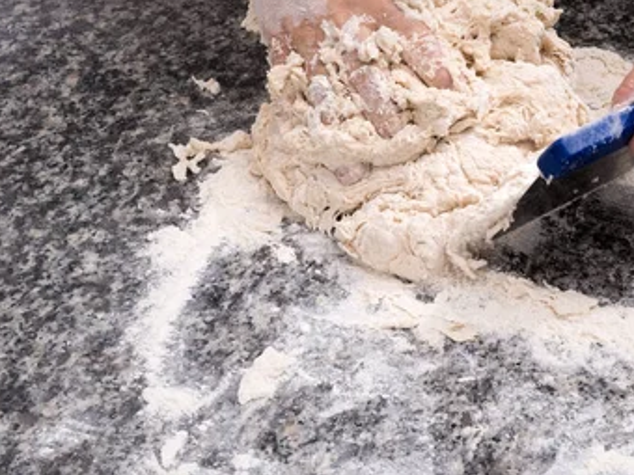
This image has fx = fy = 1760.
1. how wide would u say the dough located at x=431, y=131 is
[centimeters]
Approx. 23 centimetres.
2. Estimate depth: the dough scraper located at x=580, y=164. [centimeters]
Approx. 119 centimetres.
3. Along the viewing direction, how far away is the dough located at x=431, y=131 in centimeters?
Approx. 125 centimetres.
